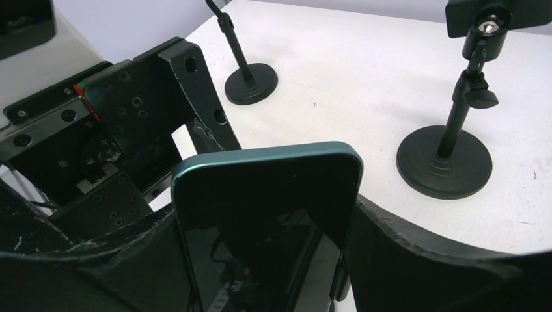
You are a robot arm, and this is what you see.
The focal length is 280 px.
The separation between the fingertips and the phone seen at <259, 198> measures 4.4 cm.
